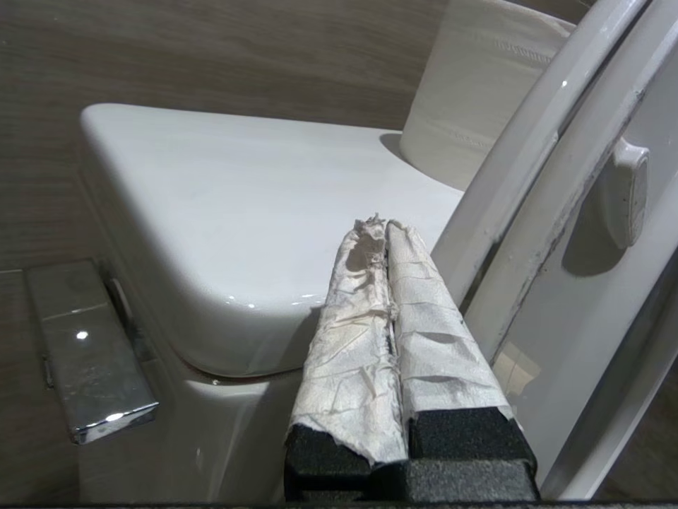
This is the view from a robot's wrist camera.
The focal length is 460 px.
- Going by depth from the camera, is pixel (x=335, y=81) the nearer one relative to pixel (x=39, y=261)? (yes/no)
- No
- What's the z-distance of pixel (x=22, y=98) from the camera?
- Roughly 306 mm
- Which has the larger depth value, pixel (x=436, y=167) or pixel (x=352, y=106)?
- Pixel (x=352, y=106)
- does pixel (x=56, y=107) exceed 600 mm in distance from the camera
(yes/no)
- No
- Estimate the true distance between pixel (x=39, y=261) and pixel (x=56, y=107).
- Roughly 130 mm
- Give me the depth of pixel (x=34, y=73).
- Roughly 303 mm
